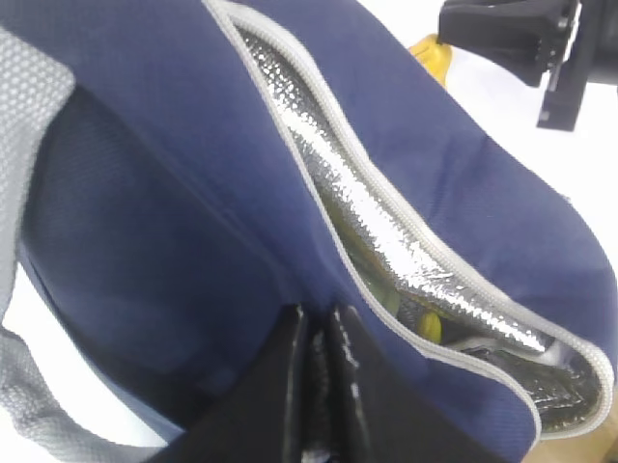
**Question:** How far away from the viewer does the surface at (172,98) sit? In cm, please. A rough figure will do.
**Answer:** approximately 10 centimeters

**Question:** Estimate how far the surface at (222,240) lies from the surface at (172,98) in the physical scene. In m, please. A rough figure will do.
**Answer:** approximately 0.04 meters

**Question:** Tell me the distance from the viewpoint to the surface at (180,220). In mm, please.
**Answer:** approximately 116 millimeters

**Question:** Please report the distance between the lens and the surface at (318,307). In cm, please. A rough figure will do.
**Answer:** approximately 11 centimeters

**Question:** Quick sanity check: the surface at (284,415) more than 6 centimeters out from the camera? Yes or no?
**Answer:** yes

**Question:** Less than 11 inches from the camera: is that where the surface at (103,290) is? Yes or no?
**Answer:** yes

